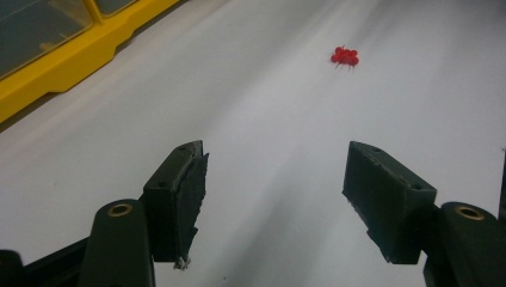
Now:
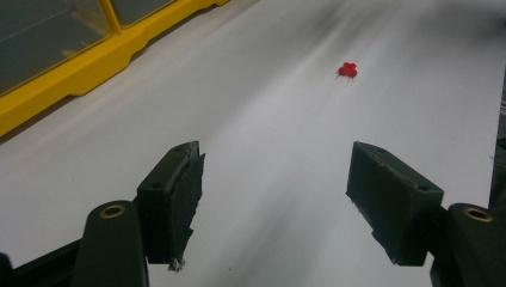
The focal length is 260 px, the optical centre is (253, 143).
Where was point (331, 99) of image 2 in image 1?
[330, 90]
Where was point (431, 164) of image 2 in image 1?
[437, 158]
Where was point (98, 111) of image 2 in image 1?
[82, 109]
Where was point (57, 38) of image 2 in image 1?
[31, 30]
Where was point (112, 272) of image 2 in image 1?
on the gripper
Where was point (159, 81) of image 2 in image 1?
[146, 75]
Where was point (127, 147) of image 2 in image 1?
[113, 147]
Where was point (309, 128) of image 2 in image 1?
[307, 122]
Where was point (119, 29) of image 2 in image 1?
[101, 18]
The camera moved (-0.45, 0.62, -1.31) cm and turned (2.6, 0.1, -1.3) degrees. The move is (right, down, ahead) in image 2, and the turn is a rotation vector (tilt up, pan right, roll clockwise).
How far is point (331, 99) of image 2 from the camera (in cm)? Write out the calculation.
In image 1: (330, 90)
Lens distortion: small
With the camera's turn undone = (330, 90) rotated by (-2.6, -0.1, 1.3) degrees = (330, 104)
Shift in y = 104 - 99 = 5 px, too small to triangulate
Depth by eye ~ 23.7 cm
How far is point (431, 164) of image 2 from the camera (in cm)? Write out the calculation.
In image 1: (437, 158)
Lens distortion: small
With the camera's turn undone = (437, 158) rotated by (-2.6, -0.1, 1.3) degrees = (437, 174)
Shift in y = 174 - 164 = 10 px
Pixels from centre = 174 - 143 = 31 px
Depth = (focal length * move down - pixels from centre * move ahead) / shift = (260 * 0.62 - 31 * (-1.31)) / 10 = (161.2 - (-40.61)) / 10 = 201.81 / 10 = 20.2 cm
